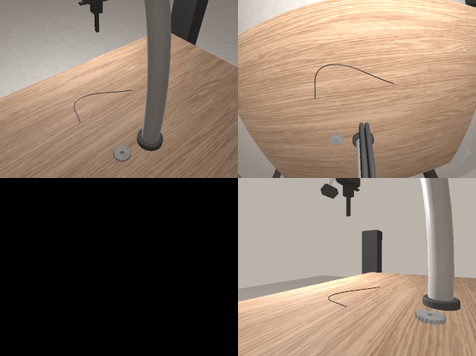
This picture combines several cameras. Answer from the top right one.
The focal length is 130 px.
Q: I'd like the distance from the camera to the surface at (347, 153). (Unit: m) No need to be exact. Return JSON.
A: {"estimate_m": 0.54}
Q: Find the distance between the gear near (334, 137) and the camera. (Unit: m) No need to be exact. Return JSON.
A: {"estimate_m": 0.49}
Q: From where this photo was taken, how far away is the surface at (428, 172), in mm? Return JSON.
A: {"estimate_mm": 1588}
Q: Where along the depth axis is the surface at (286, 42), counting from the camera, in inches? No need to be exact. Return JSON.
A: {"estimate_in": 13}
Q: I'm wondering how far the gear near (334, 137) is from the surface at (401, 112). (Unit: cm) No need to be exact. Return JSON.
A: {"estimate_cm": 28}
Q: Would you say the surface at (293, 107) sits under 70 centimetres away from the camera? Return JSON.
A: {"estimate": true}
